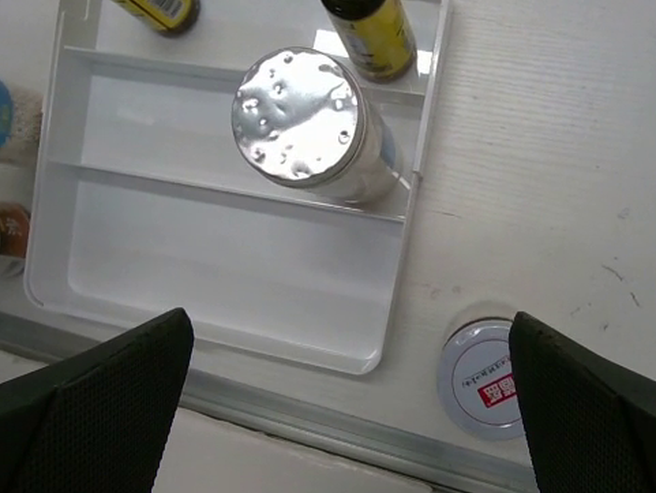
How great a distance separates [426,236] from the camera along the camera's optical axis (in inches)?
14.45

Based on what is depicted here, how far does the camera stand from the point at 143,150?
1.366 ft

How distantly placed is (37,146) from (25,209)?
62 mm

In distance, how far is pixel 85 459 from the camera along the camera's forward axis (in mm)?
99

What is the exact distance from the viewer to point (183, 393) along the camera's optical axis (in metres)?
0.418

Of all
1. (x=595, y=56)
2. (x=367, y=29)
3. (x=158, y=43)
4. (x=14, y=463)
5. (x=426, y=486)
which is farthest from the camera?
(x=158, y=43)

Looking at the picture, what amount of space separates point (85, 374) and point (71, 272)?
1.209 ft

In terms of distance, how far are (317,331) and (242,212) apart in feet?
0.335

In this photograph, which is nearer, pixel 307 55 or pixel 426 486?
pixel 307 55

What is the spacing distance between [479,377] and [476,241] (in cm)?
11.8

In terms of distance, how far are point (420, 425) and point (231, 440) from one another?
0.470 ft

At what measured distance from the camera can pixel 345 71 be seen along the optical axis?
0.738 feet

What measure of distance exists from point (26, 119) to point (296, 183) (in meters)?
0.267

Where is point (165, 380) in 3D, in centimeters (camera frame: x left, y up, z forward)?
(4.1, -3.4, 13.7)

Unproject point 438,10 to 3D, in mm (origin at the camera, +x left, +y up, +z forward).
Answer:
(-74, 158, 357)

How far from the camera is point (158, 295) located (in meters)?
0.416

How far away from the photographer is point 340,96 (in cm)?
22.5

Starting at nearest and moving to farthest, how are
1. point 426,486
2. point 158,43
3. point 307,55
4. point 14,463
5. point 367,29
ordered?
point 14,463
point 307,55
point 367,29
point 426,486
point 158,43

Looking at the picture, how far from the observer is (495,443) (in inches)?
13.95

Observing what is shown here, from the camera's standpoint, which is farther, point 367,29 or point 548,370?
point 367,29

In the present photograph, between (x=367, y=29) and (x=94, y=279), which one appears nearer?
(x=367, y=29)

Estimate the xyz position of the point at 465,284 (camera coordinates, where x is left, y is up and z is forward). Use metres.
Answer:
(-0.095, -0.026, 0.360)

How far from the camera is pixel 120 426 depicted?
112 mm
